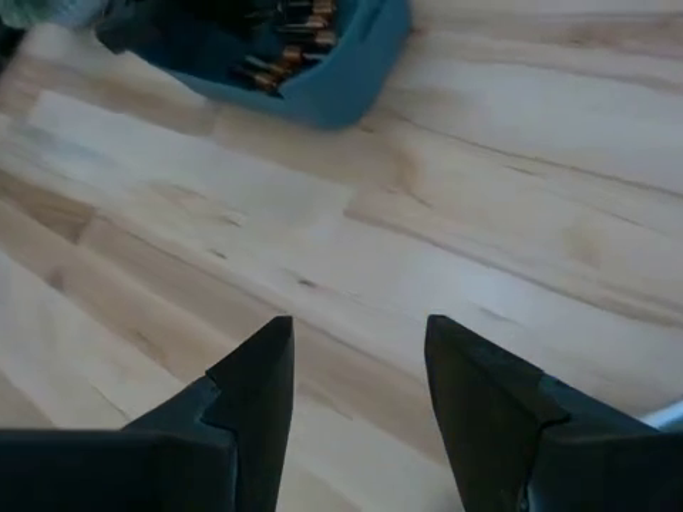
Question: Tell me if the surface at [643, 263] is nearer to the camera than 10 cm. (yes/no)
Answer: no

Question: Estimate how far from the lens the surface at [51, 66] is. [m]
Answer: 0.513 m.

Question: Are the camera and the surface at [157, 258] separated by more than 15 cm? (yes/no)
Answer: yes

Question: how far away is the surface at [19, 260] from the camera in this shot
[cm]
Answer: Close to 43.1 cm.

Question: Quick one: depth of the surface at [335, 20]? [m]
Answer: Depth: 0.366 m.

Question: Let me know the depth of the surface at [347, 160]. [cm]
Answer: Maybe 32.9 cm.

